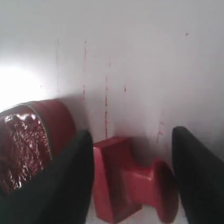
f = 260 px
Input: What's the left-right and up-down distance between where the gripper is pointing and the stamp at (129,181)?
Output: Right: 0 cm, down: 2 cm
